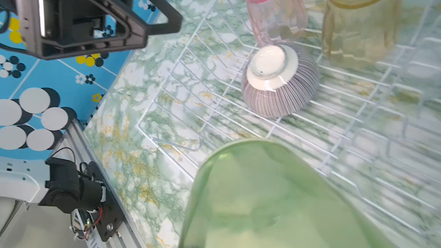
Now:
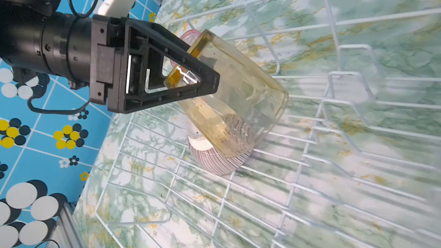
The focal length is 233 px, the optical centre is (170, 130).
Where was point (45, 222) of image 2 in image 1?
[53, 132]
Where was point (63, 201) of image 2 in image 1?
[73, 116]
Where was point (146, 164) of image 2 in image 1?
[176, 97]
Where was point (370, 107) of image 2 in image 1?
[431, 83]
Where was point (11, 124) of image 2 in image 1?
hidden
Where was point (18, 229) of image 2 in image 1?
[26, 133]
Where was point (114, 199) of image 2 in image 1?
[136, 123]
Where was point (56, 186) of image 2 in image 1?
[69, 101]
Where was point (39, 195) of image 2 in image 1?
[51, 105]
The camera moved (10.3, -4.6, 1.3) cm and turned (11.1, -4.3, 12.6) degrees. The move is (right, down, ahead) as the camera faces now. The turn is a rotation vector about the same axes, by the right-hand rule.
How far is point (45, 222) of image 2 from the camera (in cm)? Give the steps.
In image 1: (53, 132)
Lens distortion: small, but non-square pixels can throw off triangulation
Depth ≈ 74.6 cm
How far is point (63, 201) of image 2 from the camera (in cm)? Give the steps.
In image 1: (73, 116)
Lens distortion: small
Corrected for the turn = (73, 116) rotated by (-11.1, 4.3, -12.6) degrees = (96, 180)
Disparity in x = 96 - 63 = 33 px
Pixels from centre = 96 - 170 = -74 px
Depth = (focal length * move right - pixels from centre * move ahead) / disparity = (233 * 10.3 - (-74) * 1.3) / 33 = (2399.9 - (-96.2)) / 33 = 2496.1 / 33 = 75.6 cm
